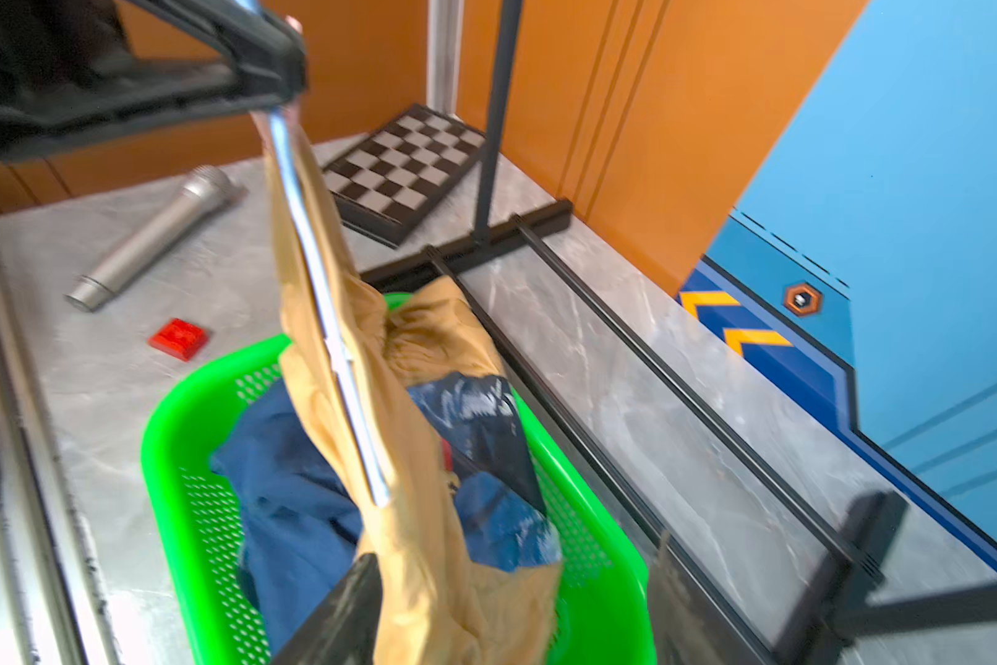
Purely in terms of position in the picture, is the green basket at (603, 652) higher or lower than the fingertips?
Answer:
Lower.
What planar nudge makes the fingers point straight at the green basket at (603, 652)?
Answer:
Right: 6.6 centimeters, down: 25.1 centimeters.
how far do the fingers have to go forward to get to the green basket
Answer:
12.1 centimeters.
